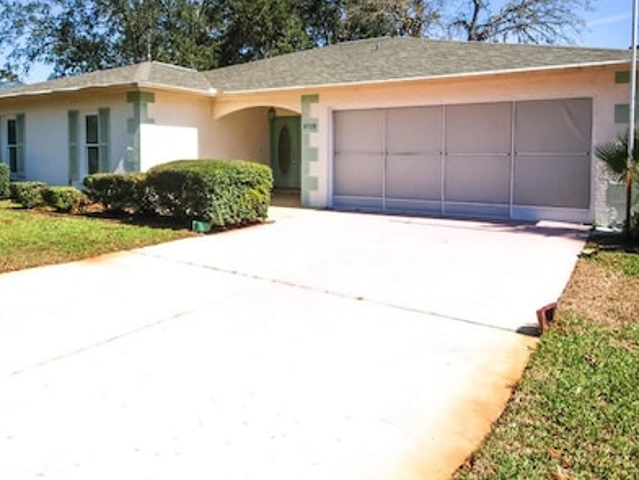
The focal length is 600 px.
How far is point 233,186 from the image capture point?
10.6 meters

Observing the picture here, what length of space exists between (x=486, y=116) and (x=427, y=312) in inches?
312

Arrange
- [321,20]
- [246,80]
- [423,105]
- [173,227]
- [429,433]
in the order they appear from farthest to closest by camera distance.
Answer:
1. [321,20]
2. [246,80]
3. [423,105]
4. [173,227]
5. [429,433]

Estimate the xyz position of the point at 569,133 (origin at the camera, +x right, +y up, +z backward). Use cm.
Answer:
(468, 202, -1168)

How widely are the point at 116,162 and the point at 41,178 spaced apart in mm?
3698

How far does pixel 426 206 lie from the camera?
13365 millimetres

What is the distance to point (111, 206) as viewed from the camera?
12.2 m

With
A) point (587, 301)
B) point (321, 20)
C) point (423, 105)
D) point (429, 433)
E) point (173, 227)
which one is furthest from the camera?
point (321, 20)

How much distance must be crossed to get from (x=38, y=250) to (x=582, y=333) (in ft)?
22.7

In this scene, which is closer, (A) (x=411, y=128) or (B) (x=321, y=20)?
(A) (x=411, y=128)

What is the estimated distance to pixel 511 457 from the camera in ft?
10.1

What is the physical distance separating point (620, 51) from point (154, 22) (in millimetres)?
30252

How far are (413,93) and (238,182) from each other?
14.6ft

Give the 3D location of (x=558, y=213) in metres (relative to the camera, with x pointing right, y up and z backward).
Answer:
(4.55, 0.53, -11.92)

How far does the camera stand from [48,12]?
119 ft

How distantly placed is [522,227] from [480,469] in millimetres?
8785

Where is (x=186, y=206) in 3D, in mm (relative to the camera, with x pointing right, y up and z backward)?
(-2379, 602, -10607)

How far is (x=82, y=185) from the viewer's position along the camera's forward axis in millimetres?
15302

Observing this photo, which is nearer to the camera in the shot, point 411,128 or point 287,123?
point 411,128

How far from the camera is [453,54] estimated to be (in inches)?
539

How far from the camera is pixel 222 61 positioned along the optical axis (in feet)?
117

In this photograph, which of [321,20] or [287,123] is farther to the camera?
[321,20]

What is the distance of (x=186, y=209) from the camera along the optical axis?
1061cm
